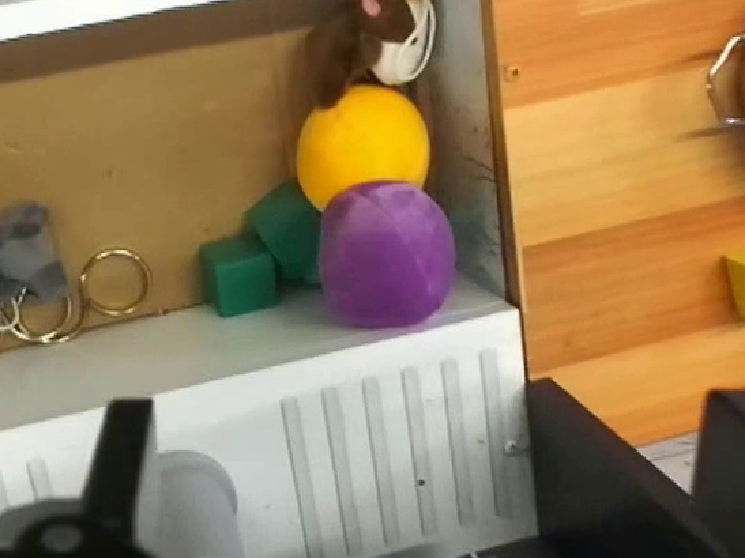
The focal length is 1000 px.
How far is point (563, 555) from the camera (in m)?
0.454
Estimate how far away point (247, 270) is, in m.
0.503
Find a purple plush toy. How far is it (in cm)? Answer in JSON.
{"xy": [387, 251], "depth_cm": 43.1}
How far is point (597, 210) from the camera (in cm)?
44.3
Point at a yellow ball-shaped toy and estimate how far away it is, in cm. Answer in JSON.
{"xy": [362, 138], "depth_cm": 46.1}
